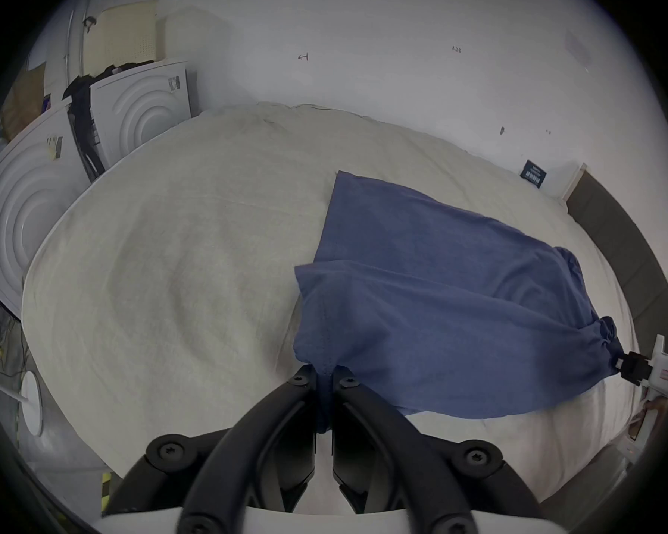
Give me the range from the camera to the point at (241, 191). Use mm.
287

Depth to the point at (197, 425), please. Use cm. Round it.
11

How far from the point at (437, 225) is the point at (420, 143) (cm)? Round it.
51

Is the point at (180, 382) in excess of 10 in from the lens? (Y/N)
N

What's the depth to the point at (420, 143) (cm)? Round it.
61

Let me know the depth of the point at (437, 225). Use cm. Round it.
28

